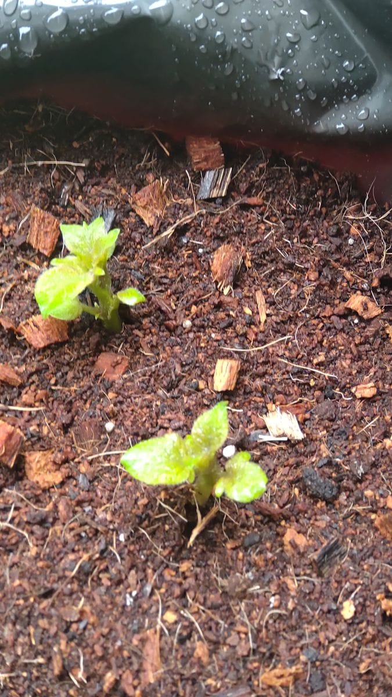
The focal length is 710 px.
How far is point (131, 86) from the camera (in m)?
0.259
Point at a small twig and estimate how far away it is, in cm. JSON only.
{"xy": [257, 347], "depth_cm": 26.3}
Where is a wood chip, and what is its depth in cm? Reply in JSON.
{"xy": [151, 658], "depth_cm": 21.0}
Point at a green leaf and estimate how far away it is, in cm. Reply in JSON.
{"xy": [159, 460], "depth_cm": 20.9}
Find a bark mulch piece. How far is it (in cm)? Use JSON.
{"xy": [42, 230], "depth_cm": 26.7}
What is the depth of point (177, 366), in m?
0.257
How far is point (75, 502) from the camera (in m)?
0.232
